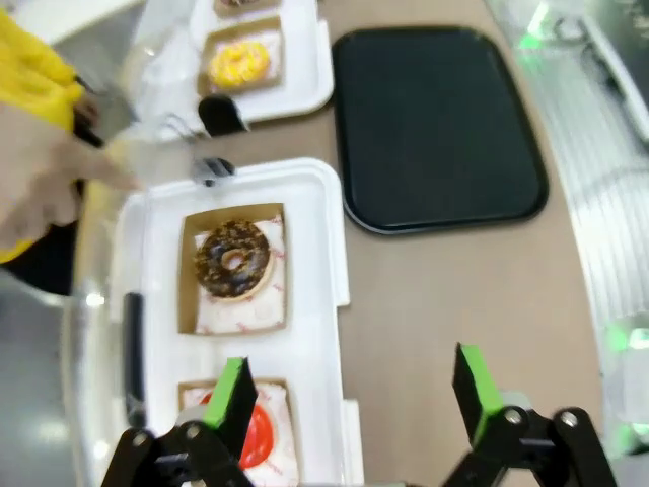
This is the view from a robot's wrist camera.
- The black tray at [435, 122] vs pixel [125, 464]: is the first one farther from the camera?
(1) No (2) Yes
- 2
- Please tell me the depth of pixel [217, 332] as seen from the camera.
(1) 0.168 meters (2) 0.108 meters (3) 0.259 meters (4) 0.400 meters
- 4
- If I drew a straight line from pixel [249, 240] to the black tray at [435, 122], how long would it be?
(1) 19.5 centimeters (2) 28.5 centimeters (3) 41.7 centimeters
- 2
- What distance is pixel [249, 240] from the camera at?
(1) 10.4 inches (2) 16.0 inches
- 2
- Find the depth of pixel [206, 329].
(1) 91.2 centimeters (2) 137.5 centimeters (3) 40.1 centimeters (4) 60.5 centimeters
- 3
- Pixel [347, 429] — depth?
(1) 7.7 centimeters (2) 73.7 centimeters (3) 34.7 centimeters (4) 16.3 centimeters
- 3
